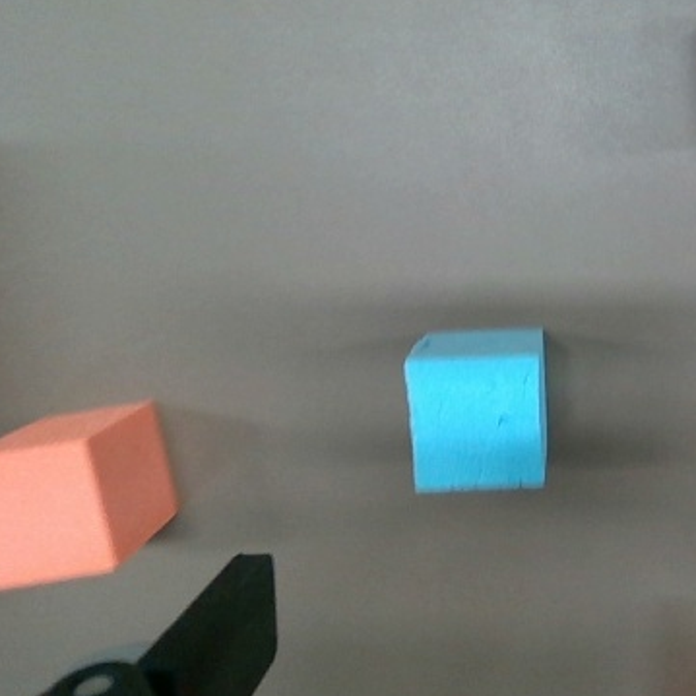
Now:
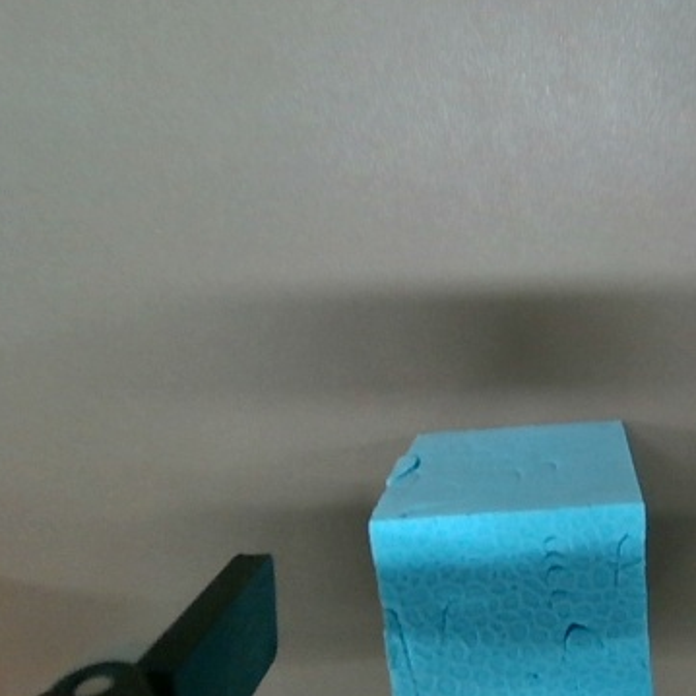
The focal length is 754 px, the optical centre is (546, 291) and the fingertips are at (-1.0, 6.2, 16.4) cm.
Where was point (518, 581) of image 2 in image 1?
[476, 394]
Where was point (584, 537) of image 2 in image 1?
[509, 374]
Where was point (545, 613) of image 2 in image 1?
[488, 410]
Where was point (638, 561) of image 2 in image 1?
[535, 384]
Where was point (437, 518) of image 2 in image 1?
[437, 361]
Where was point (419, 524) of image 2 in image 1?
[428, 363]
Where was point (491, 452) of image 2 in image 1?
[467, 339]
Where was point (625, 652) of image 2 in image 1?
[527, 432]
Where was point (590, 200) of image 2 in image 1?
[526, 203]
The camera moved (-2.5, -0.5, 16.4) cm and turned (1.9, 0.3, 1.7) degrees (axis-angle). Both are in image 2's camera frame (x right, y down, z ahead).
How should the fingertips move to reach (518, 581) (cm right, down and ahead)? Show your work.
Match in image 1: (476, 394)
Lens distortion: small
Corrected for the turn = (476, 394) rotated by (-1.9, -0.3, -1.7) degrees = (475, 422)
Shift in y = 422 - 581 = -159 px
Pixels from centre = 422 - 291 = 131 px
Depth = (focal length * move down - pixels from centre * move ahead) / shift = (754 * (-0.5) - 131 * 16.4) / (-159) = (-377 - 2148.4) / (-159) = -2525.4 / (-159) = 15.9 cm
Right of the camera = (x - centre x) * depth / focal length = (518 - 546) * 15.9 / 754 = -0.6 cm
Down from the camera = (y - centre y) * depth / focal length = (581 - 291) * 15.9 / 754 = 6.1 cm
From the fingertips = (right, down, depth) - fingertips = (-0.6, 6.1, 15.9) - (-1.0, 6.2, 16.4) = (0.4, -0.1, -0.5) cm
Is that point where the fingertips would close? yes
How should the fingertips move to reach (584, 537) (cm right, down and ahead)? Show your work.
Match in image 1: (509, 374)
Lens distortion: small
Corrected for the turn = (509, 374) rotated by (-1.9, -0.3, -1.7) degrees = (508, 401)
Shift in y = 401 - 537 = -136 px
Pixels from centre = 401 - 291 = 110 px
Depth = (focal length * move down - pixels from centre * move ahead) / shift = (754 * (-0.5) - 110 * 16.4) / (-136) = (-377 - 1804) / (-136) = -2181 / (-136) = 16.0 cm
Right of the camera = (x - centre x) * depth / focal length = (584 - 546) * 16.0 / 754 = 0.8 cm
Down from the camera = (y - centre y) * depth / focal length = (537 - 291) * 16.0 / 754 = 5.2 cm
From the fingertips = (right, down, depth) - fingertips = (0.8, 5.2, 16.0) - (-1.0, 6.2, 16.4) = (1.8, -1.0, -0.4) cm
Is that point where the fingertips would close? yes
